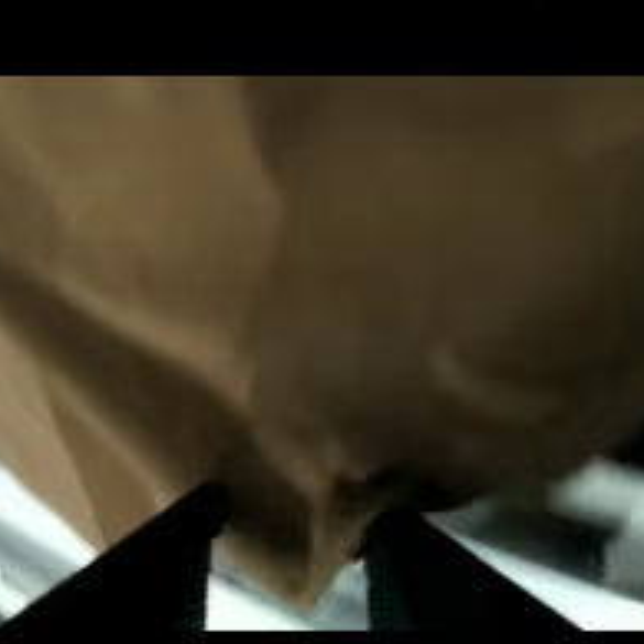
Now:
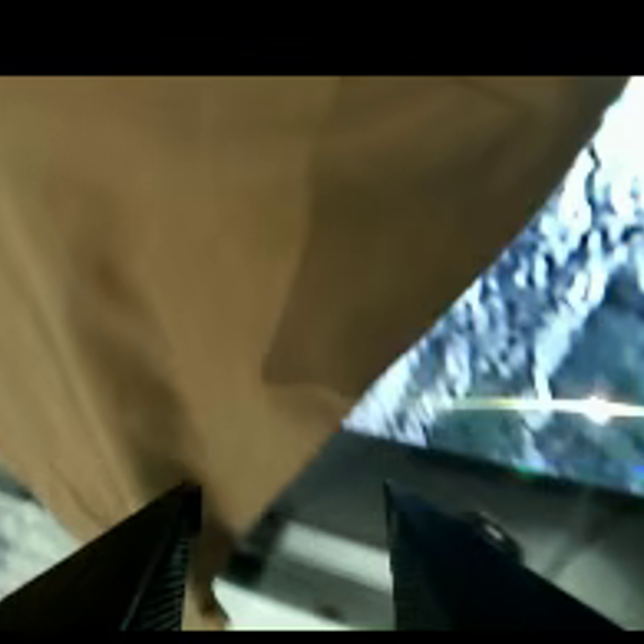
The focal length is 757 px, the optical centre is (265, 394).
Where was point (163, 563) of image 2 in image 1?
on the gripper
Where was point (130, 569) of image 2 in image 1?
on the gripper
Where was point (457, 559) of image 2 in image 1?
on the gripper
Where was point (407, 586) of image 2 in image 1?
on the gripper
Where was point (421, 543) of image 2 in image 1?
on the gripper
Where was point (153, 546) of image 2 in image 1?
on the gripper
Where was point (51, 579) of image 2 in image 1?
on the gripper
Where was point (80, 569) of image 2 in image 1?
on the gripper
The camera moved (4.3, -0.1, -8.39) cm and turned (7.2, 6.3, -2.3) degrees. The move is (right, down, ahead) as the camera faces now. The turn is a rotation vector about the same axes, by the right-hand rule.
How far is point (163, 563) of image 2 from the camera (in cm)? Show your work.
Same point in image 1: it moves with the camera, so can't triangulate
Estimated depth ≈ 15.0 cm
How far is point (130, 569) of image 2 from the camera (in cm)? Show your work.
Same point in image 1: it moves with the camera, so can't triangulate
Estimated depth ≈ 13.5 cm
